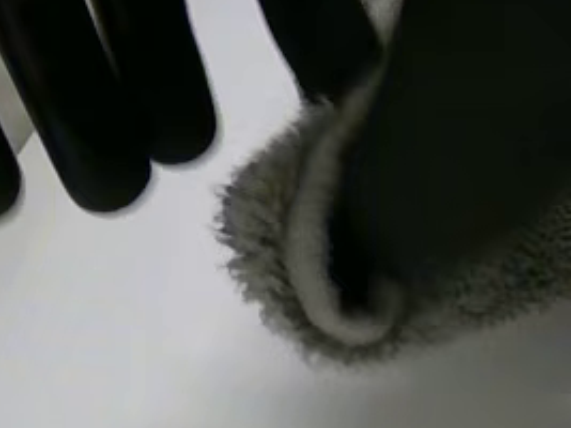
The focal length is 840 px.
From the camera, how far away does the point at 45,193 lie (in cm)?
55.0

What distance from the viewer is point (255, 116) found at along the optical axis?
15.75 inches

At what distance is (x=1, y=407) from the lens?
0.402 m

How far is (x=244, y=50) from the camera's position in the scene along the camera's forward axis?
0.462 meters

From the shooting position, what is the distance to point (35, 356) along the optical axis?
1.351 ft

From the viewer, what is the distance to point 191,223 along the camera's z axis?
15.08 inches

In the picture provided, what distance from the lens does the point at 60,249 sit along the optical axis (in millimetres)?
473
